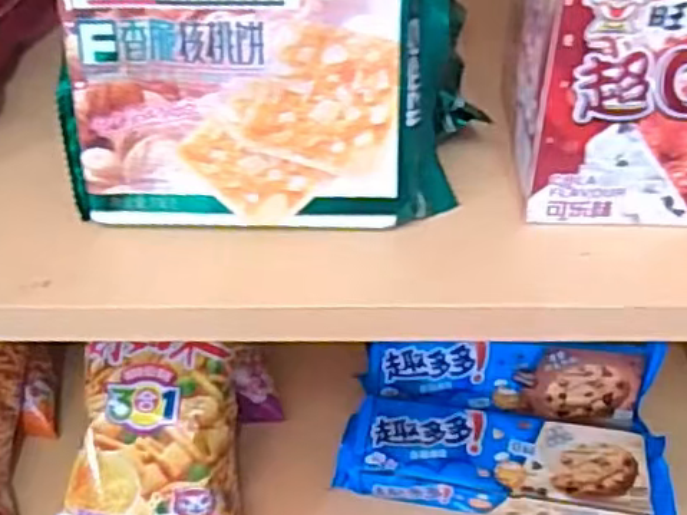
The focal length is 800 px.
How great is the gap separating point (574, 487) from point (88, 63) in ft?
1.364

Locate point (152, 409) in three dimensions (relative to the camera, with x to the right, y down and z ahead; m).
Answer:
(-0.125, 0.100, 0.525)

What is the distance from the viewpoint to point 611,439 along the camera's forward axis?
56.9 centimetres

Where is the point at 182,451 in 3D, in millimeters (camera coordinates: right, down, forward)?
(-104, 126, 517)

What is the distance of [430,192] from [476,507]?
1.031 ft

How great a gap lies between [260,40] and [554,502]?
39.0 centimetres

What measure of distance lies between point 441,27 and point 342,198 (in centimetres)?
7.3

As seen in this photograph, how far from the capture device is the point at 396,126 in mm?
293

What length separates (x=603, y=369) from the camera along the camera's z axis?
0.595 meters

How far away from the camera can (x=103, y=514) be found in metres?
0.527

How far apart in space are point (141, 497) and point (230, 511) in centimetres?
5.9

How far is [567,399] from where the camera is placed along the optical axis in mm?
611

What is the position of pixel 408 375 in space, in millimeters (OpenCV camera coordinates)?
(51, 93, 628)

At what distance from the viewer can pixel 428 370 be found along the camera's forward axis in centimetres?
62.4

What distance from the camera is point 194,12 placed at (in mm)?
282

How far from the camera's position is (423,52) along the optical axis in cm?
29.6

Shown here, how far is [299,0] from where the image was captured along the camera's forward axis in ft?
0.913

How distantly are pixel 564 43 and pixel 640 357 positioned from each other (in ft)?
1.256
